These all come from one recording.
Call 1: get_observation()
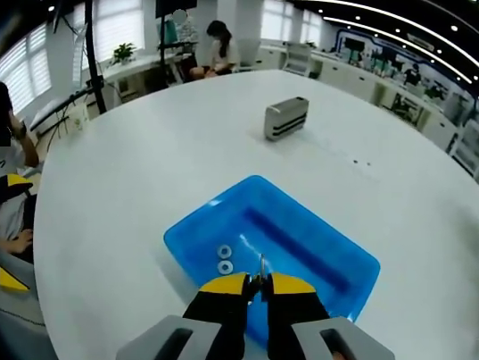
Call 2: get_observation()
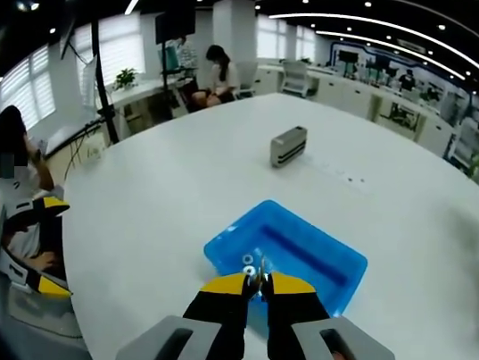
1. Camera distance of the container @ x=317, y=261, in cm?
about 22.9cm
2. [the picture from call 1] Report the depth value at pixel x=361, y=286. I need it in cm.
about 12.5cm
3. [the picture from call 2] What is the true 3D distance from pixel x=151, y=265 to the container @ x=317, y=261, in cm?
about 24.1cm
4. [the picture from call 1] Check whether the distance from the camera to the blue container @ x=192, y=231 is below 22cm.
yes
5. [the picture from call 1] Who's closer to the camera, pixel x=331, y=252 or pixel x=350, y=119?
pixel x=331, y=252
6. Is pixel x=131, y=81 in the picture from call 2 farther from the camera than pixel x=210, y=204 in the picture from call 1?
yes
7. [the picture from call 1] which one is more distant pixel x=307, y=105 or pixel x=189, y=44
pixel x=189, y=44
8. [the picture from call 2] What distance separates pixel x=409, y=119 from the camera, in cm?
about 274.4cm
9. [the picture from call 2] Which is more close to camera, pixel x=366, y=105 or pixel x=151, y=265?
pixel x=151, y=265
